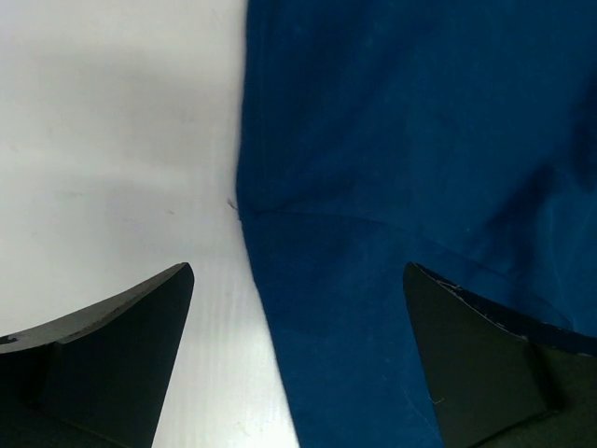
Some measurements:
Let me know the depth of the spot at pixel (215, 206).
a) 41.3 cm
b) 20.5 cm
b)

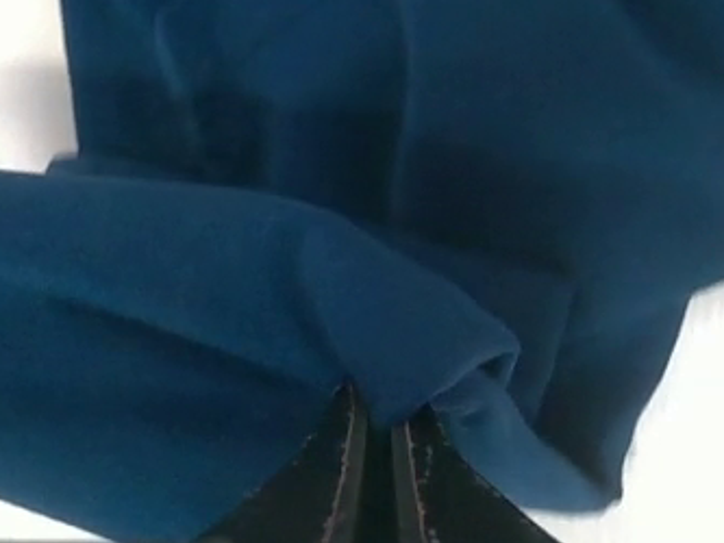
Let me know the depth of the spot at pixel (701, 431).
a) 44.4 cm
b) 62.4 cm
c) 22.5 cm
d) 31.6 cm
c)

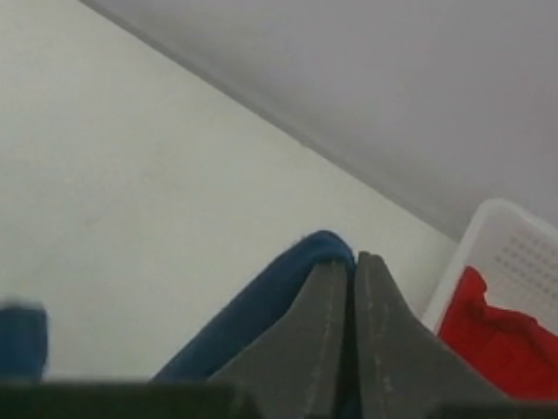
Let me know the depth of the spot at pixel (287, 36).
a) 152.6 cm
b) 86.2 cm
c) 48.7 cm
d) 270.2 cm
b)

